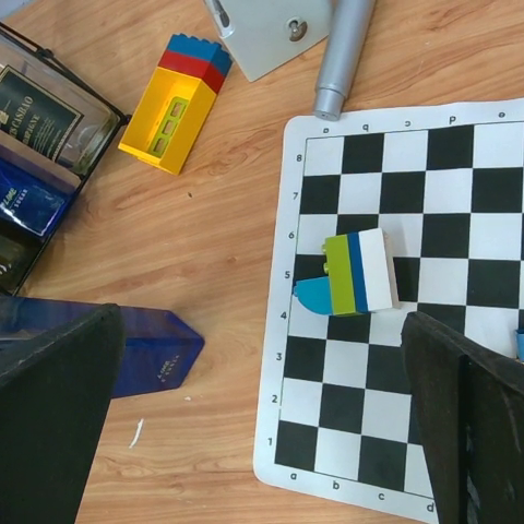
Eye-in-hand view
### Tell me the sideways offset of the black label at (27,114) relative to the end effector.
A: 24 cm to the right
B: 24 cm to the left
B

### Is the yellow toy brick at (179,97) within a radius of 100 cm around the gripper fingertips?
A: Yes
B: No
A

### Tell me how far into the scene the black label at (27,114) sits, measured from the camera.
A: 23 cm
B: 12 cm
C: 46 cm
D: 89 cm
C

